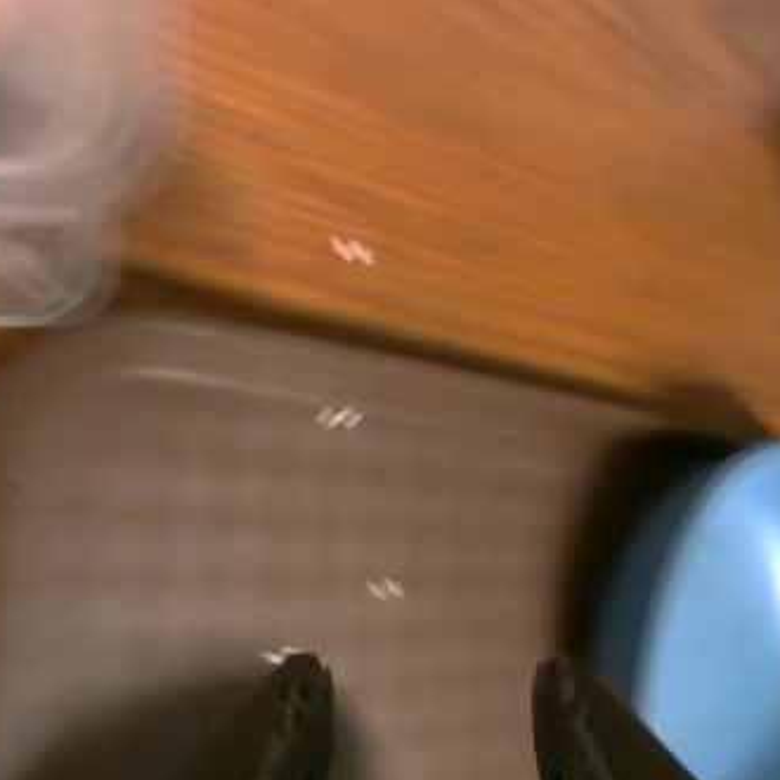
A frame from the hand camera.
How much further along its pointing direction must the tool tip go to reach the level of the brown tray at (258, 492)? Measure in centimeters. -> 12.4
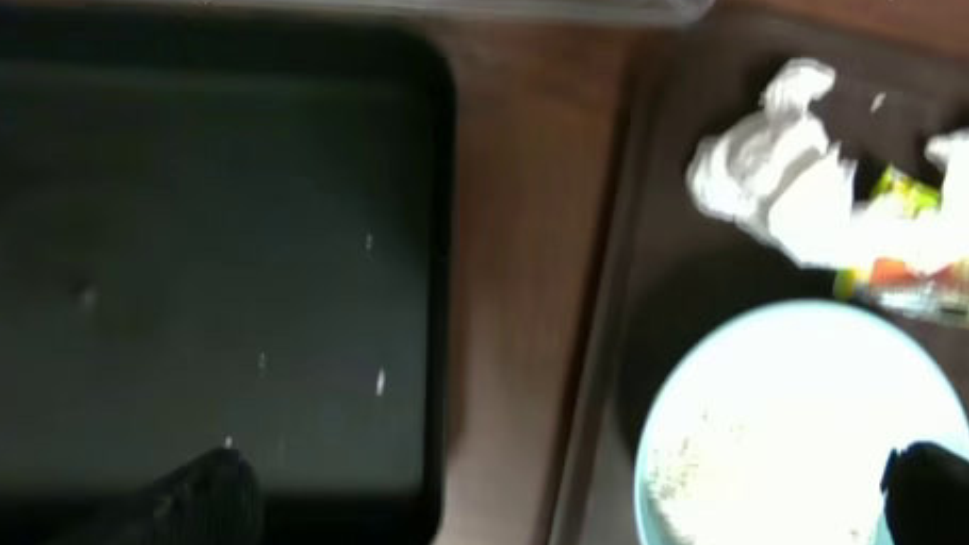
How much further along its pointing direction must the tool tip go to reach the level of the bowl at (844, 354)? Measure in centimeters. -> 13.3
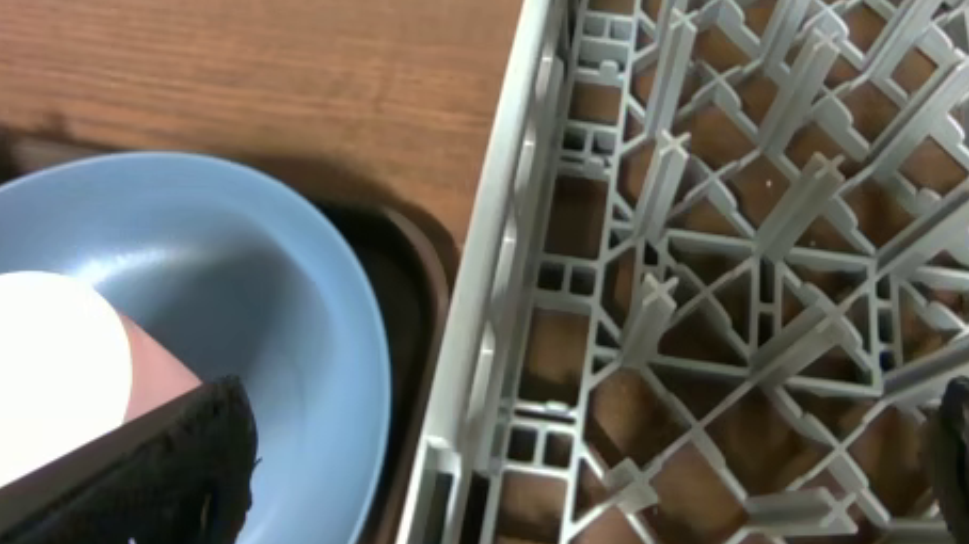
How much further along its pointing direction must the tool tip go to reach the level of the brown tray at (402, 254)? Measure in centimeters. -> 18.7
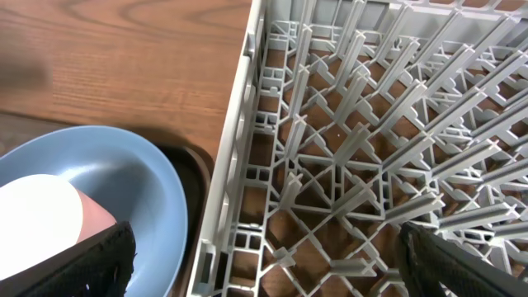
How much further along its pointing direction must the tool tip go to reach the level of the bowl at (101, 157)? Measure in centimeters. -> 17.6
